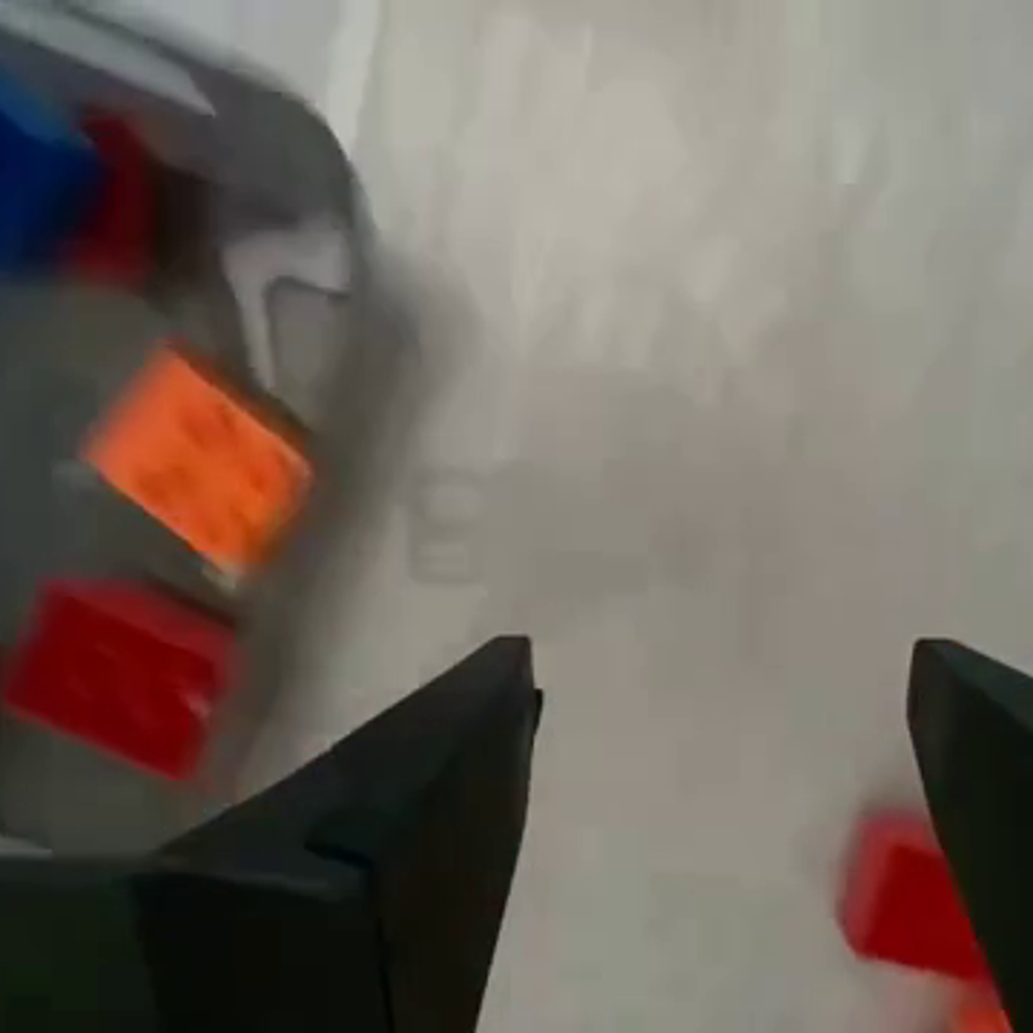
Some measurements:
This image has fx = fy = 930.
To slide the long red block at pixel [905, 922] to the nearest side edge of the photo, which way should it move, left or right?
right
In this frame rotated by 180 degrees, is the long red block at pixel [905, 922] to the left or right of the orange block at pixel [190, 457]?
left
